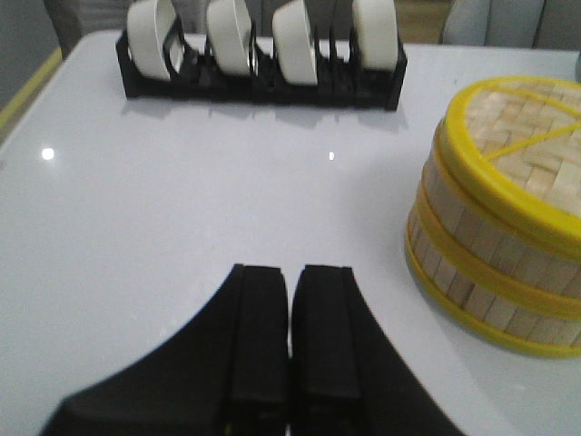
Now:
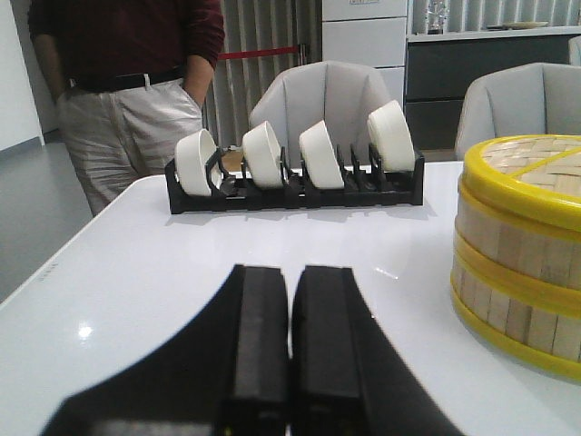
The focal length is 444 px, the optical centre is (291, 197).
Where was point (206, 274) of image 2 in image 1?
[164, 189]
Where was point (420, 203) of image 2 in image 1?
[394, 109]
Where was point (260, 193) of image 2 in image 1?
[225, 82]
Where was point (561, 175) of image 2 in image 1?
[537, 167]
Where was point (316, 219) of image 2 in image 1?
[284, 121]
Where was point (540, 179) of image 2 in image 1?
[516, 170]
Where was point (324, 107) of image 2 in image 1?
out of view
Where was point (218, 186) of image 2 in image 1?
[178, 68]
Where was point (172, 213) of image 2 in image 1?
[128, 96]
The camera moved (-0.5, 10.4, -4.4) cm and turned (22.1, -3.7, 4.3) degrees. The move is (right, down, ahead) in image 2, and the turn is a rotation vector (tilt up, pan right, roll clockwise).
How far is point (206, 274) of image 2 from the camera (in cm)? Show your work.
Same point in image 1: (164, 189)
Lens distortion: small
With the camera's turn undone = (164, 189) rotated by (-22.1, 3.7, -4.3) degrees = (193, 376)
Disparity in y = 376 - 274 = 102 px
Pixels from centre = 376 - 197 = 179 px
Depth = (focal length · move down - pixels from centre · move ahead) / disparity = (444 · 10.4 - 179 · (-4.4)) / 102 = (4617.6 - (-787.6)) / 102 = 5405.2 / 102 = 53.0 cm
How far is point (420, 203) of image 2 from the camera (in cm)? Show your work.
Same point in image 1: (394, 109)
Lens distortion: small
With the camera's turn undone = (394, 109) rotated by (-22.1, 3.7, -4.3) degrees = (424, 274)
Disparity in y = 274 - 203 = 71 px
Pixels from centre = 274 - 197 = 77 px
Depth = (focal length · move down - pixels from centre · move ahead) / disparity = (444 · 10.4 - 77 · (-4.4)) / 71 = (4617.6 - (-338.8)) / 71 = 4956.4 / 71 = 69.8 cm
